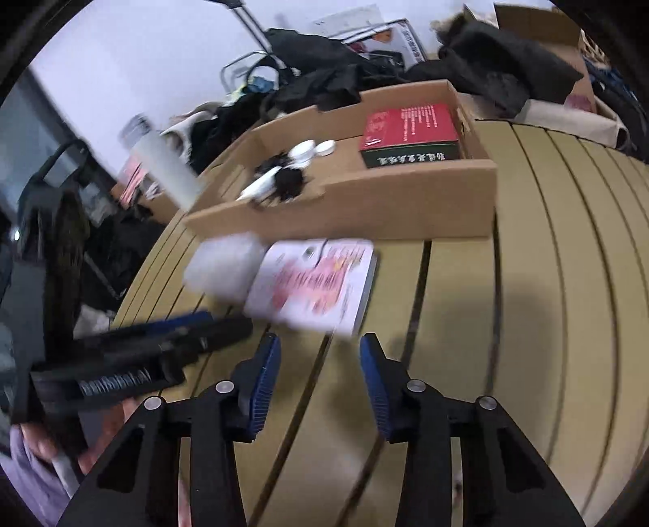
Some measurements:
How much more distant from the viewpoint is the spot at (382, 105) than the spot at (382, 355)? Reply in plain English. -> I'd say 0.169m.
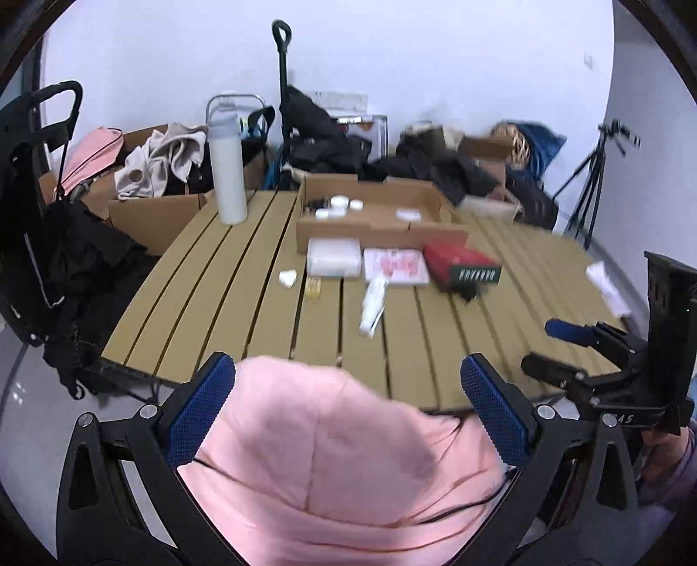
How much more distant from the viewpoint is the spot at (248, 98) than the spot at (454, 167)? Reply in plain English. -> I'd say 0.256m.
